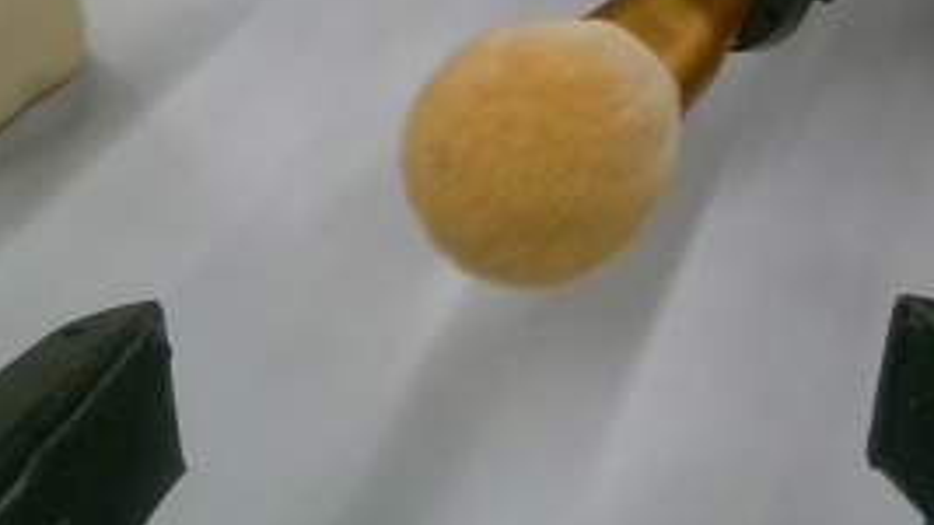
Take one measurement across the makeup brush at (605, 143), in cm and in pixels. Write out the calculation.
Real size ≈ 3.7 cm
Edges: (560, 21), (636, 228)
Size in the image = √((636 − 560)² + (228 − 21)²) = 221 px
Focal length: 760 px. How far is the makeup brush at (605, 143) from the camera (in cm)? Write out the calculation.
Distance from the camera = focal length × real size ÷ size in the image = 760 × 3.7 ÷ 221 = 12.7 cm
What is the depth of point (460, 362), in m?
0.19
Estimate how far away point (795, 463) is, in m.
0.19
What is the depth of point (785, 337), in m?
0.21
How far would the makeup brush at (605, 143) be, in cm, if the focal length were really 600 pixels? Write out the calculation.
Distance from the camera = focal length × real size ÷ size in the image = 600 × 3.7 ÷ 221 = 10.0 cm
